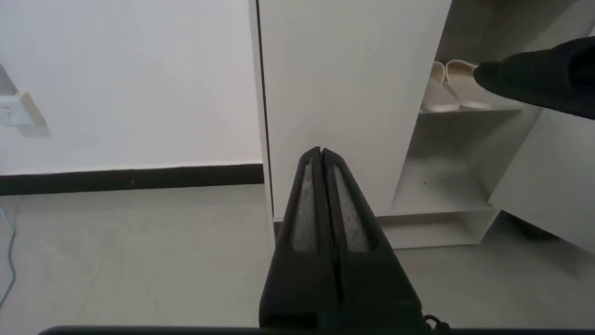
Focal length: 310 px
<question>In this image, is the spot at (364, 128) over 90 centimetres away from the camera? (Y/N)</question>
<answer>N</answer>
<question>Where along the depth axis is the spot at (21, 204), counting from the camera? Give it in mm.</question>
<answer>945</answer>
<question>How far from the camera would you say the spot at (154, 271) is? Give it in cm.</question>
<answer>78.1</answer>
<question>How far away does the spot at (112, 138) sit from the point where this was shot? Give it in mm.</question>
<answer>871</answer>
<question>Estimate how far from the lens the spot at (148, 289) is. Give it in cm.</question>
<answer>74.7</answer>
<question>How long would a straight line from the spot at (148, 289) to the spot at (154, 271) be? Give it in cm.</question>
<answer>4.9</answer>
